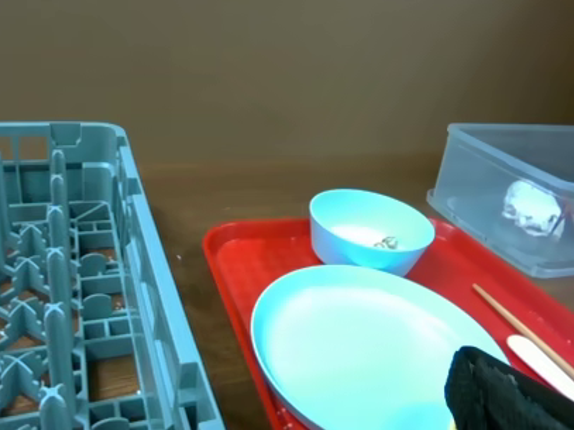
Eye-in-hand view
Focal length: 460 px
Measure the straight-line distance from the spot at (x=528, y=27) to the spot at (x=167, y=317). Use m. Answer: 0.797 m
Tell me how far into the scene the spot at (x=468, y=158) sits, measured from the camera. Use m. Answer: 0.566 m
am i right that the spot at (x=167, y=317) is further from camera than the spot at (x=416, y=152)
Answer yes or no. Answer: No
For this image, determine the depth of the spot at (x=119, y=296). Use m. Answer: 0.351 m
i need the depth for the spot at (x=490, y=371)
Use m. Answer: 0.087 m
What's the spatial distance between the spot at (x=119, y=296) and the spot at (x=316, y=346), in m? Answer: 0.159 m
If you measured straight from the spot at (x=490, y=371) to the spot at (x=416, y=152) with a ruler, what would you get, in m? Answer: 0.762 m
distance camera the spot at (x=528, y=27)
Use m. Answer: 0.781 m
